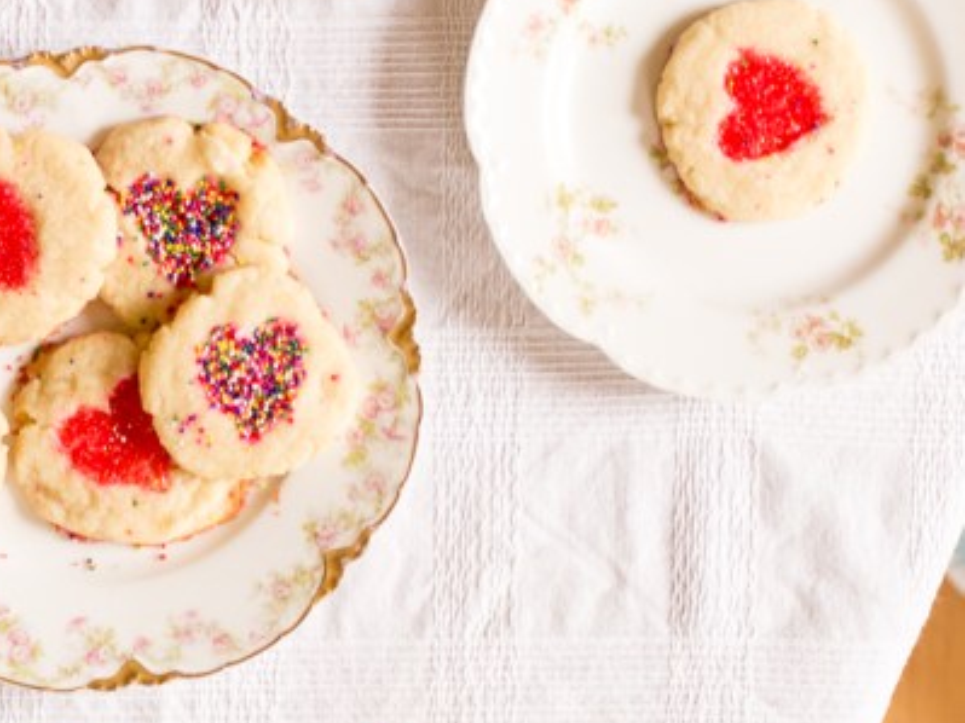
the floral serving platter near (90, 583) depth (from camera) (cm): 119.1
